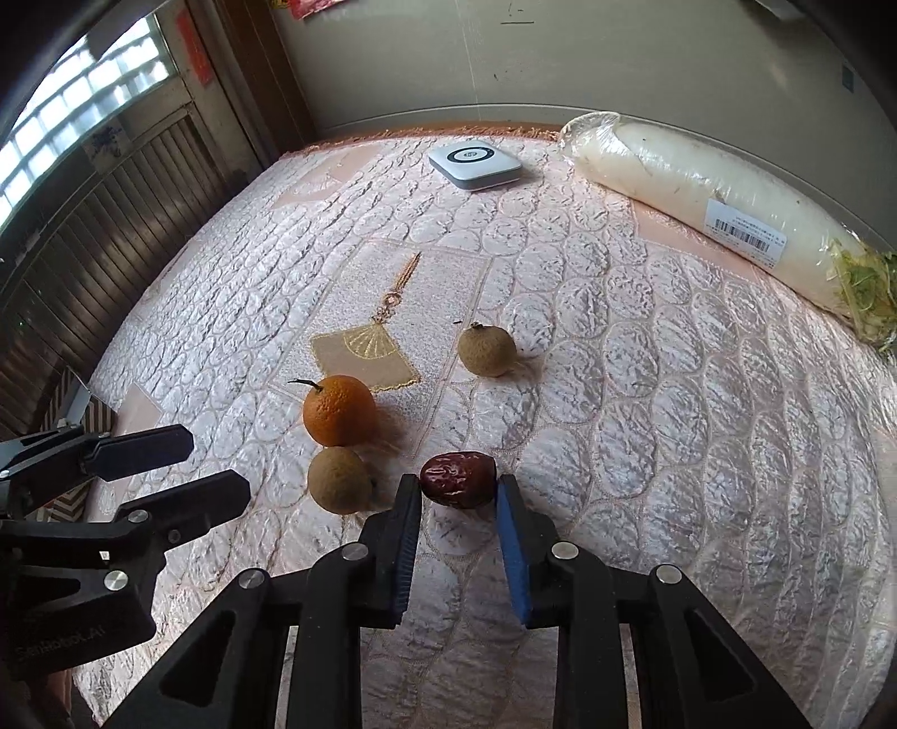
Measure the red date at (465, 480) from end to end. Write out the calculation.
Physical size ≈ 2.7 cm
Edge pixels: (419, 480), (496, 480)
Size in the image = 496 - 419 = 77 px
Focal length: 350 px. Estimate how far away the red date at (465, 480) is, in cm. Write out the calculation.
Distance = focal length · physical size / size in the image = 350 · 2.7 / 77 = 12.3 cm
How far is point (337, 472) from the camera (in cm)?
12.4
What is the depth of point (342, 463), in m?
0.13
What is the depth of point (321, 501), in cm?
12.4
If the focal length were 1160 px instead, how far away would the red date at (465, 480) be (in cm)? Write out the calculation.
Distance = focal length · physical size / size in the image = 1160 · 2.7 / 77 = 40.7 cm
